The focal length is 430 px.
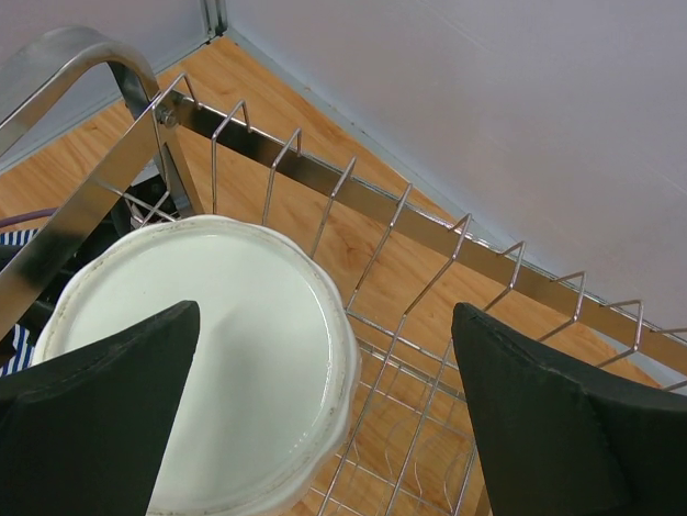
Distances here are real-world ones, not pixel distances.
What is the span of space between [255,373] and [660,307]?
1.928ft

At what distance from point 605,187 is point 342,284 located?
0.341m

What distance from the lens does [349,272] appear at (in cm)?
60.0

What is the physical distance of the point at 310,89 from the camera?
0.720m

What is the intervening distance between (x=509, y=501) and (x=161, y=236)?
159mm

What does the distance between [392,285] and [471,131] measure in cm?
23.3

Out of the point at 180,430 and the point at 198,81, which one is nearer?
the point at 180,430

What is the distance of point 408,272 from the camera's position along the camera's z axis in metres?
0.613

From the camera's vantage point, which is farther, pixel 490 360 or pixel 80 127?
pixel 80 127

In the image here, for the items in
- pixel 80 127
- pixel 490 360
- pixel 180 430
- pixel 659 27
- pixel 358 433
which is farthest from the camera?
pixel 80 127

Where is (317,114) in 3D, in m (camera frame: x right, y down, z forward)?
(-0.042, -0.235, 0.697)

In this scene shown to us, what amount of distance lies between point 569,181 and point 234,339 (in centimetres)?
48.3

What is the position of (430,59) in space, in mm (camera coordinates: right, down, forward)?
(109, -247, 529)

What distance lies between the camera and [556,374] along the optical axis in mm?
83

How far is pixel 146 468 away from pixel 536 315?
0.606 metres

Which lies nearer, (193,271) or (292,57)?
(193,271)

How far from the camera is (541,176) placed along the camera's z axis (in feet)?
1.758

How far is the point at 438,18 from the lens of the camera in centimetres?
48.5

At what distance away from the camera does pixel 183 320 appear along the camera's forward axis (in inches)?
5.35

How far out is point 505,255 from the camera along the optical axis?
22.8 cm

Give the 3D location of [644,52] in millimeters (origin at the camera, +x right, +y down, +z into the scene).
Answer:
(266, -182, 373)

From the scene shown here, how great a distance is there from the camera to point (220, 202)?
0.612 m

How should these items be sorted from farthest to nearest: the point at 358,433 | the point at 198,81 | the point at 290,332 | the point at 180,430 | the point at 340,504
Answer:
1. the point at 198,81
2. the point at 358,433
3. the point at 340,504
4. the point at 290,332
5. the point at 180,430
